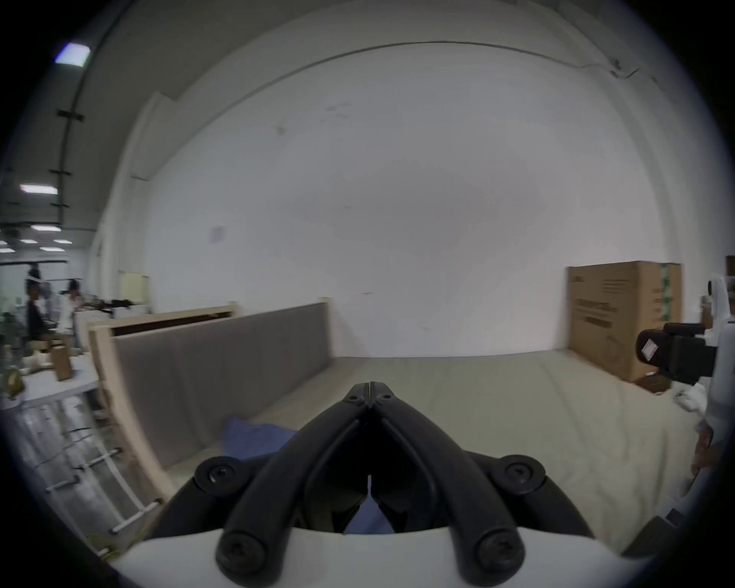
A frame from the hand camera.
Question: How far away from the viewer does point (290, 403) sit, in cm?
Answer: 76.2 cm

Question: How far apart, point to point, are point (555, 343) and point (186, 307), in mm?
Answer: 3463 mm

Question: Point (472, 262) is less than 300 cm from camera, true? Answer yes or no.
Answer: yes

